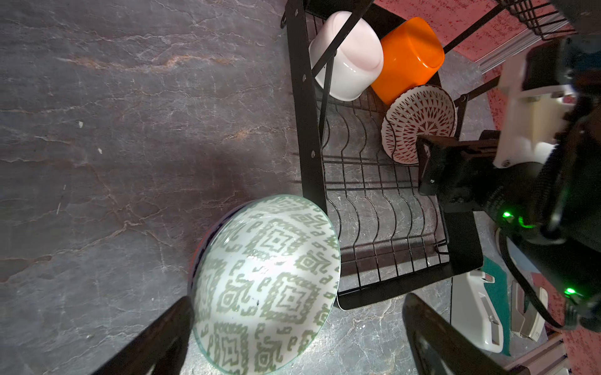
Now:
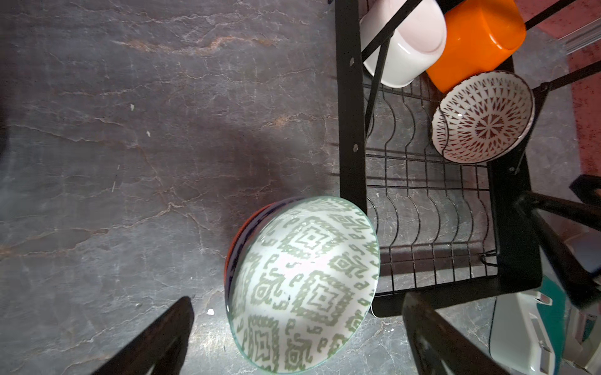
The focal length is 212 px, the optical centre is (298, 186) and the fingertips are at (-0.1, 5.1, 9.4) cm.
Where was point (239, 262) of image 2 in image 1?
[200, 267]
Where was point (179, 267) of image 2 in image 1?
[138, 289]
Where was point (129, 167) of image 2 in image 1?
[77, 186]
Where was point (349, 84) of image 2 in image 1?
[302, 97]
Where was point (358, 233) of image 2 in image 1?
[318, 229]
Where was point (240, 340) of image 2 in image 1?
[204, 345]
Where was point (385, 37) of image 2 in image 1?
[329, 56]
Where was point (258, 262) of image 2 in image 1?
[223, 269]
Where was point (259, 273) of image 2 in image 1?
[225, 280]
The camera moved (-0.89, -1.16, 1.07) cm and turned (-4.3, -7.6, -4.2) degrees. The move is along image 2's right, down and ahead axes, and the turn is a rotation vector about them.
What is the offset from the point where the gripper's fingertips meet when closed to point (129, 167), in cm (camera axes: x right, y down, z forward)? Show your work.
In image 1: (77, 186)
Lens distortion: small
Without the rotation = (77, 186) rotated by (4.3, 7.6, 4.2) degrees = (129, 157)
Parallax in y = 157 - 167 = -10 px
Pixels from centre = 157 - 186 = -29 px
Depth = (focal length * move down - pixels from centre * move ahead) / parallax = (212 * (-1.16) - (-29) * 1.07) / (-10) = (-245.92 - (-31.03)) / (-10) = -214.89 / (-10) = 21.5 cm
Right of the camera = (x - centre x) * depth / focal length = (129 - 298) * 21.5 / 212 = -17.1 cm
Down from the camera = (y - centre y) * depth / focal length = (167 - 186) * 21.5 / 212 = -1.9 cm
From the fingertips = (right, down, depth) - fingertips = (-17.1, -1.9, 21.5) - (-0.1, 5.1, 9.4) = (-17.0, -7.0, 12.1) cm
Between the fingers? no
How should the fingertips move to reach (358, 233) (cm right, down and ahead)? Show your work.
In image 1: (318, 229)
Lens distortion: small
Without the rotation = (318, 229) rotated by (4.3, 7.6, 4.2) degrees = (344, 216)
Parallax in y = 216 - 233 = -17 px
Pixels from centre = 216 - 186 = 30 px
Depth = (focal length * move down - pixels from centre * move ahead) / parallax = (212 * (-1.16) - 30 * 1.07) / (-17) = (-245.92 - 32.1) / (-17) = -278.02 / (-17) = 16.4 cm
Right of the camera ~ 4.7 cm
Down from the camera ~ 3.4 cm
From the fingertips = (right, down, depth) - fingertips = (4.7, 3.4, 16.4) - (-0.1, 5.1, 9.4) = (4.8, -1.7, 7.0) cm
Between the fingers? no
